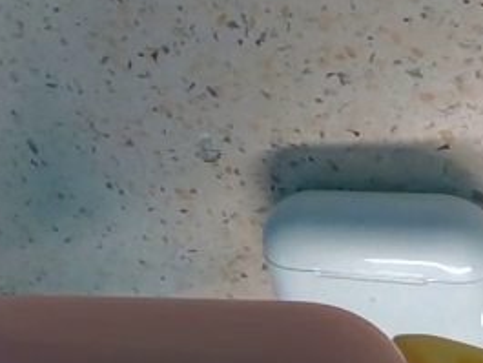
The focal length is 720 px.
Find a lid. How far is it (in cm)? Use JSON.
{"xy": [354, 236], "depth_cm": 17.3}
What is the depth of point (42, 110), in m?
0.23
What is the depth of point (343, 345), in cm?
7.5
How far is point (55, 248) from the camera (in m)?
0.26
